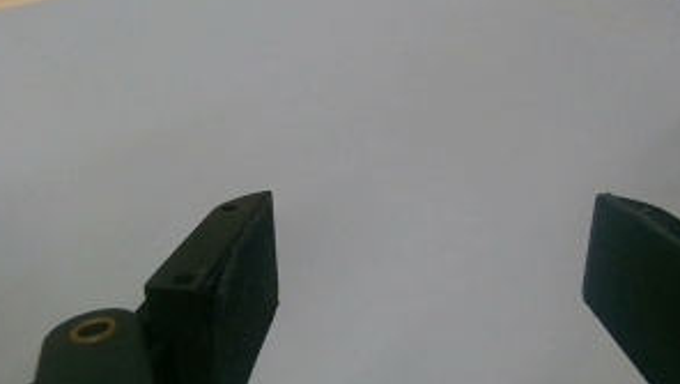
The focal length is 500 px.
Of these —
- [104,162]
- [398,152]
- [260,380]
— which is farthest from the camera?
[398,152]

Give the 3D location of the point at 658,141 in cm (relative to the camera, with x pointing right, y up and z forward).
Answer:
(22.4, 3.6, 33.4)

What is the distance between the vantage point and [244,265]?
8.6cm

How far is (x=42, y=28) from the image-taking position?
28.5cm

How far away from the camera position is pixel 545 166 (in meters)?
0.300

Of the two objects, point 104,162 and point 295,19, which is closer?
point 104,162

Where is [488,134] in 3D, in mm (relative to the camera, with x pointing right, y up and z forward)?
(92, 35, 305)

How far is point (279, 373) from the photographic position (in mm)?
203

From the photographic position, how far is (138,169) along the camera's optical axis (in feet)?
0.809

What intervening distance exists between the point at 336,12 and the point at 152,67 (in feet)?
0.416

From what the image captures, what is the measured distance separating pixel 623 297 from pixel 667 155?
0.982ft

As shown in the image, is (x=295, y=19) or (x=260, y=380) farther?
(x=295, y=19)

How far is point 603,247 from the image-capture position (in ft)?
0.313

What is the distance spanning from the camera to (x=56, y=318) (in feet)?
0.663

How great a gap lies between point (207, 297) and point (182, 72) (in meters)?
0.240

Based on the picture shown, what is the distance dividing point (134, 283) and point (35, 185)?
0.220 feet

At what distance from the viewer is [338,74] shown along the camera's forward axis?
0.308 meters

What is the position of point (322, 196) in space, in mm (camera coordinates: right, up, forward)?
(-8, -3, 257)

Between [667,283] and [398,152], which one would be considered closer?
[667,283]

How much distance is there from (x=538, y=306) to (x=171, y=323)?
0.214m

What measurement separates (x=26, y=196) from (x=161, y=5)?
14.4 cm

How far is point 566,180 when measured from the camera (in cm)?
29.6

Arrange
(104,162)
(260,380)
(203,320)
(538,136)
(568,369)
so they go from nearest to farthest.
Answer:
(203,320), (260,380), (568,369), (104,162), (538,136)
